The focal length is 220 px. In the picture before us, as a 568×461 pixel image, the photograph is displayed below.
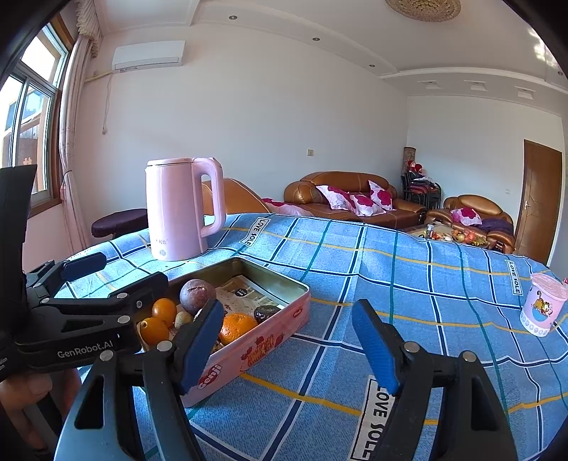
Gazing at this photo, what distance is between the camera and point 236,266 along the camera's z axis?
35.1cm

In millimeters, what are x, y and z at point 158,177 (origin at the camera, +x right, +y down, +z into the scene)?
(-261, -136, 374)

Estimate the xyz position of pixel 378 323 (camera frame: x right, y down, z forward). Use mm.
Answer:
(45, 39, 95)

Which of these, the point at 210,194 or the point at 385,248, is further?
the point at 210,194

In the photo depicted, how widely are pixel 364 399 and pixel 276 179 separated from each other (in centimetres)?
263.4

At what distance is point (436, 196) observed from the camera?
3218mm

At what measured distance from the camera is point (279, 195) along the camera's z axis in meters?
2.70

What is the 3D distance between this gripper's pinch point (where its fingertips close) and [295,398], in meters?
0.11

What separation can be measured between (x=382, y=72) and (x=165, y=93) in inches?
135.42

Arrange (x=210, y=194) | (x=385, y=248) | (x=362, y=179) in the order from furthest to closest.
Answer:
(x=362, y=179)
(x=210, y=194)
(x=385, y=248)

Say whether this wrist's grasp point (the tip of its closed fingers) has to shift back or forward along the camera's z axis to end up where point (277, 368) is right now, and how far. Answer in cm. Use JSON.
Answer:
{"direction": "forward", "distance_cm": 6.9}

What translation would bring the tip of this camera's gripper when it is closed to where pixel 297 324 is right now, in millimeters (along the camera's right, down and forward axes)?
(12, 60, 121)

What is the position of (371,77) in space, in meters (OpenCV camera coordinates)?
(1.511, -2.977, 2.811)

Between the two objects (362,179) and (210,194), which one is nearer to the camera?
(210,194)

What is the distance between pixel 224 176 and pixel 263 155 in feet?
1.73

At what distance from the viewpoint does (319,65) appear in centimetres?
233.5

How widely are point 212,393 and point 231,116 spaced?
2539 mm

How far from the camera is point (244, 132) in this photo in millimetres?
2217

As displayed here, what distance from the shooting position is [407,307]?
283 millimetres

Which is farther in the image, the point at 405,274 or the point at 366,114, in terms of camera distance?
the point at 366,114

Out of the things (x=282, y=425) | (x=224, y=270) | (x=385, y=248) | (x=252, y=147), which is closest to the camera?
(x=282, y=425)

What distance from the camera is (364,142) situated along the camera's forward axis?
3140 millimetres

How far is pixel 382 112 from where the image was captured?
124.52 inches

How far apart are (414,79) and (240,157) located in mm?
3408

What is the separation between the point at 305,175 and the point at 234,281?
8.700ft

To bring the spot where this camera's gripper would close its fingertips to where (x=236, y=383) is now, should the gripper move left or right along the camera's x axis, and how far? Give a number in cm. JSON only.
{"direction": "left", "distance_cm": 5.0}

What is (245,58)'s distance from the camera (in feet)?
6.15
